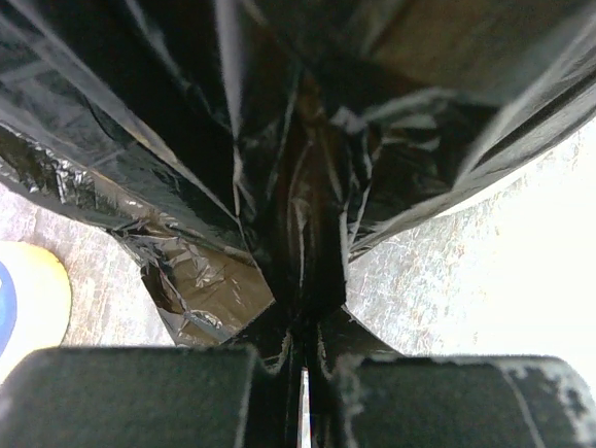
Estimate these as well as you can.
Quick one: depth of the spot at (557, 166)? Answer in centimeters. -> 22.3
Tell me how far into the scene the spot at (373, 268) sits, measured from the camera. Answer in centimeters. -> 24.8
Estimate the camera's range to the spot at (477, 296). Answer in centimeters. -> 22.5
Figure out the depth difference between the spot at (585, 269) and the closer spot at (300, 297)
Answer in centimeters. -> 10.9
What distance is the spot at (465, 283) from the camera at? Answer in centimeters. -> 22.9
Taking 30 cm as the threshold, is the spot at (540, 297) beyond it from the camera? -> no
Please give distance of the spot at (465, 283) from the spot at (540, 297). Answer in centimeters. -> 3.9
